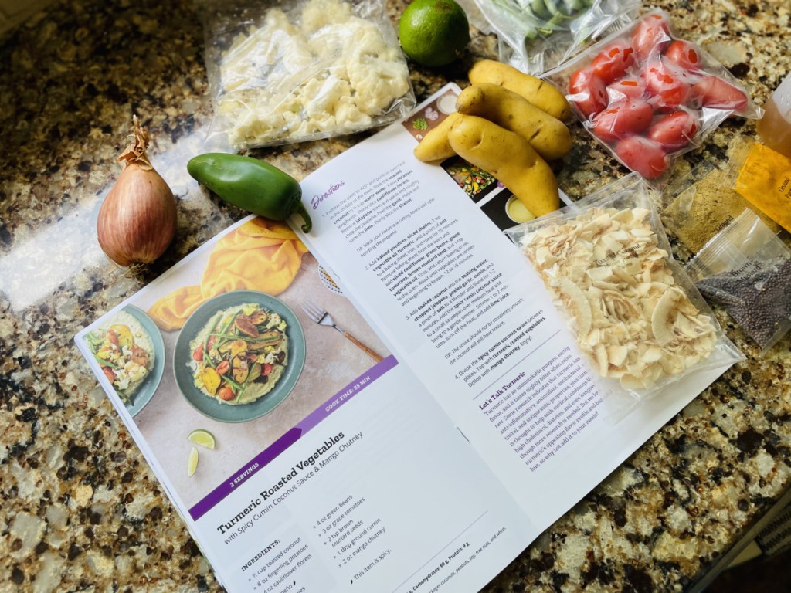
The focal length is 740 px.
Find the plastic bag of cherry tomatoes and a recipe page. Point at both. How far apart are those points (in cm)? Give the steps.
Plastic bag of cherry tomatoes: pixel (650, 96), depth ≈ 40.3 cm
Recipe page: pixel (472, 323), depth ≈ 38.0 cm
Difference in the image plane ≈ 15.8 cm
Depth difference = 40.3 − 38.0 = 2.3 cm
Total distance = √(difference in the image plane² + depth difference²) = √(15.8² + 2.3²) = 16.0 cm
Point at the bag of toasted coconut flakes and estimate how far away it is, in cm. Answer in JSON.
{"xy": [625, 290], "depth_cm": 36.5}
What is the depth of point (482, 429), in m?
0.36
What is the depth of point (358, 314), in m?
0.38
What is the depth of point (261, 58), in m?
0.43
